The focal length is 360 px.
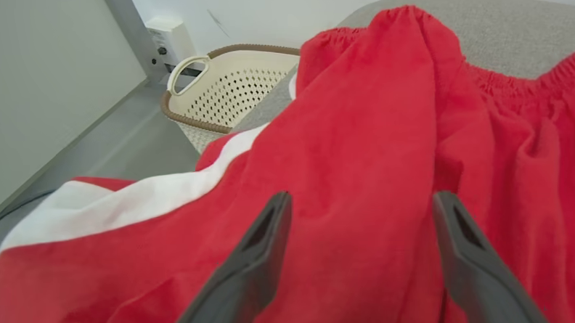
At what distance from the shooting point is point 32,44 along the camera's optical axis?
610 mm

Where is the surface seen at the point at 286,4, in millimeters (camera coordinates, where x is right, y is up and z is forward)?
(-3, 239, 557)

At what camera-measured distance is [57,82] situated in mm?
654

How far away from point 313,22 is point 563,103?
18.44 inches

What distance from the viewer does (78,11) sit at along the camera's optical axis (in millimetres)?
638

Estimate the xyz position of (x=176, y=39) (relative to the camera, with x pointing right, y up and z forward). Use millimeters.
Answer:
(-201, 222, 698)

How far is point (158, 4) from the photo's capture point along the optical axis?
69.5 centimetres

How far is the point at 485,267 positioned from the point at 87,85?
0.748m

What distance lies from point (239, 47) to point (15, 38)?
32.4 centimetres

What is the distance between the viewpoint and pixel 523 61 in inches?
7.72

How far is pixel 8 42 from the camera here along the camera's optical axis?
0.587m

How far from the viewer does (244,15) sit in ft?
2.003

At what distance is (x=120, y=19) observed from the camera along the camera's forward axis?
68.0 cm

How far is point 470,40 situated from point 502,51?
0.083 feet

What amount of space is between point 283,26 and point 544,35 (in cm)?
43.0

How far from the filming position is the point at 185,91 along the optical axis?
2.094 feet

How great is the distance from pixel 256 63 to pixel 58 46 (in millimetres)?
314

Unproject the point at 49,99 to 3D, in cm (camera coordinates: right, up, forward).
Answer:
(-39.1, 10.2, 65.3)
